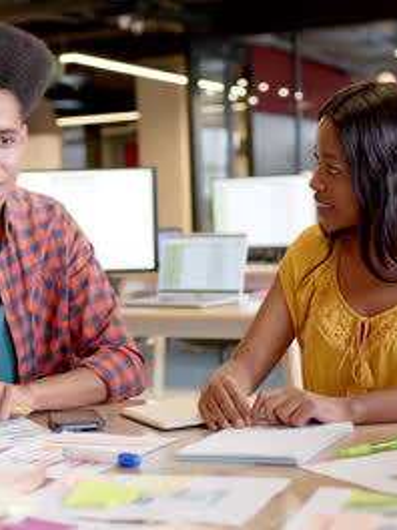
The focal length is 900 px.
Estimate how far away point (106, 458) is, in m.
1.393
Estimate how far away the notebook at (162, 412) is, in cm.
173.8
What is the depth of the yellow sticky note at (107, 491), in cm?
118.1
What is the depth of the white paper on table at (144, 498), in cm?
115.0
